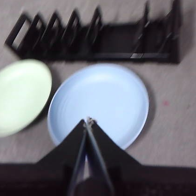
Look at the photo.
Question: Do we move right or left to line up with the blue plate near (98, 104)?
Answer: Right

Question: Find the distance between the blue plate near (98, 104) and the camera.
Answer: Around 43.1 centimeters

